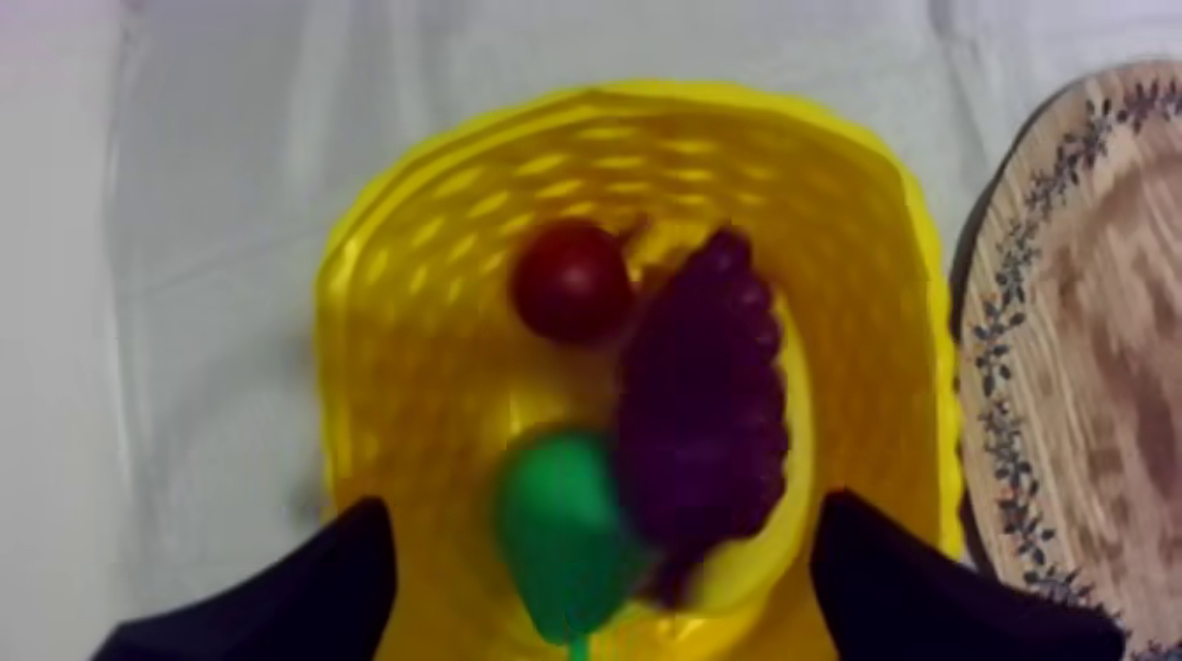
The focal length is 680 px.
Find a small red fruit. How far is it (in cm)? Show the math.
Location: (572, 282)
Edges: (554, 221), (585, 346)
Apparent size = √((585 - 554)² + (346 - 221)²) = 129 px
True size ≈ 5.1 cm
Distance from the camera = focal length × true size / apparent size = 680 × 5.1 / 129 = 26.9 cm
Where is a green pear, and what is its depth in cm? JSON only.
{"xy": [560, 530], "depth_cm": 24.0}
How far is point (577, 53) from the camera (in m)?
0.306
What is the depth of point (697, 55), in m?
0.299
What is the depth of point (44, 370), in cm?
29.8
